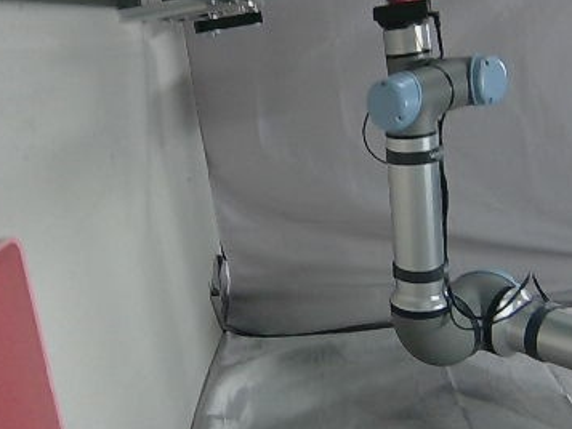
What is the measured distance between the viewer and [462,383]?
119.6cm

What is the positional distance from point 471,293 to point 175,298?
48.4 centimetres

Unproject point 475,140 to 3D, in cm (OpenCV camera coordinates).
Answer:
(39.1, -15.5, 154.0)

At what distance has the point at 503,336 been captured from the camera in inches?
41.22

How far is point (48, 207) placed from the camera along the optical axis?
771 mm

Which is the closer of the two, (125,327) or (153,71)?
(125,327)

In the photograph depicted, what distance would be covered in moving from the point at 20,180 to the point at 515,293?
2.298 feet

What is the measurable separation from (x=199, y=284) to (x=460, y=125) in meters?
0.625

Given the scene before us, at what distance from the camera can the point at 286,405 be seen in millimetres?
1209

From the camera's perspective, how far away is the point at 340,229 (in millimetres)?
1591

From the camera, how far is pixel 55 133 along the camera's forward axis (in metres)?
0.806

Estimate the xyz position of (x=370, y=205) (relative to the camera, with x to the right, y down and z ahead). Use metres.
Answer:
(0.181, -0.019, 1.582)

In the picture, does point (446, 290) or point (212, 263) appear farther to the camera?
point (212, 263)

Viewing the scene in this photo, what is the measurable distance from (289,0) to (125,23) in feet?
1.392

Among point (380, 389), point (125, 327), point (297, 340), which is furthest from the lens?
point (297, 340)

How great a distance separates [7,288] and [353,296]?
112.6 cm

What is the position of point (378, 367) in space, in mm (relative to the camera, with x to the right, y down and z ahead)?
(159, 262, 1285)

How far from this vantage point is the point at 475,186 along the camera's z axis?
60.53 inches

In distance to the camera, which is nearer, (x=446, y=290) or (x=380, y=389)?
(x=446, y=290)

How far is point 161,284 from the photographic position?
1.182m

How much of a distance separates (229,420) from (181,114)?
23.42 inches

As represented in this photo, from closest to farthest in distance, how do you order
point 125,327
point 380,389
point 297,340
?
point 125,327, point 380,389, point 297,340

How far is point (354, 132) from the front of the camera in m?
1.558
